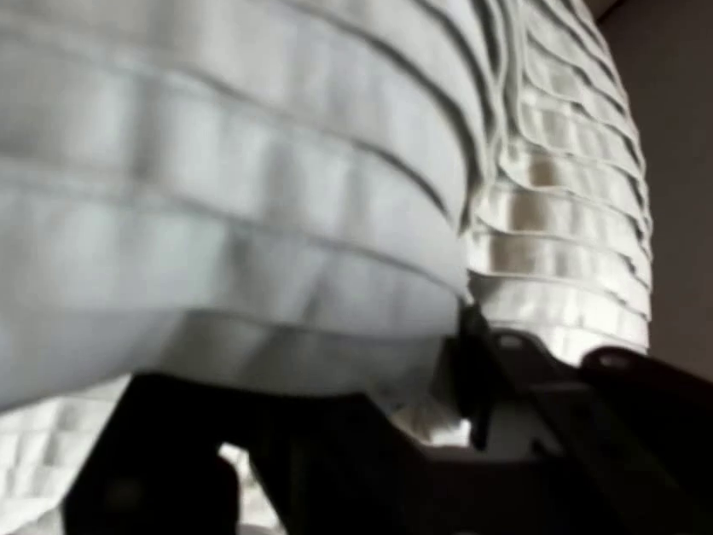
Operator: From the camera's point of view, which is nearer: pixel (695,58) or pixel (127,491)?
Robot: Closer: pixel (127,491)
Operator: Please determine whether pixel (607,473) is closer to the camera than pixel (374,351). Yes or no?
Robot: yes
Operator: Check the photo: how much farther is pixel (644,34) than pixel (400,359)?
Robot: 0.33 m farther.
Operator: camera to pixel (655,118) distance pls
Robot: Around 0.44 m.
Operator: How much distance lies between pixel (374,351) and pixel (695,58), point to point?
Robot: It comes to 0.41 m.
